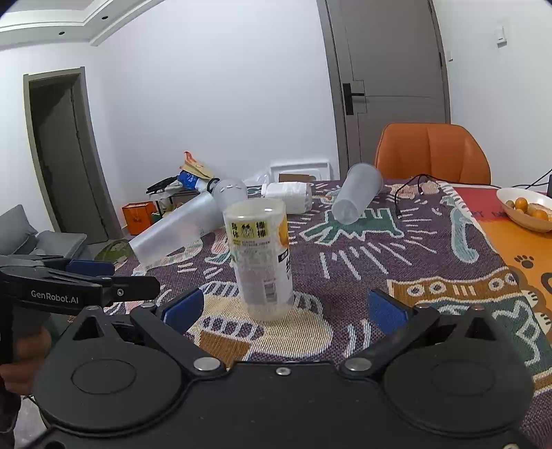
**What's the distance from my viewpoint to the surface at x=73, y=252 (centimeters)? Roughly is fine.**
119 centimeters.

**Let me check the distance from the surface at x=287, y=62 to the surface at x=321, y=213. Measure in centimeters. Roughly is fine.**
156 centimeters.

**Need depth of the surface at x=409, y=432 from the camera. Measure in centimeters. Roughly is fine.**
3 centimeters.

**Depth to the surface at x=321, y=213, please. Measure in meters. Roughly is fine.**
0.53 meters.

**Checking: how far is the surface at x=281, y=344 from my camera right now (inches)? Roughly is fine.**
10 inches.

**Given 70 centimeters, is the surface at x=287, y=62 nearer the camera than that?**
No.

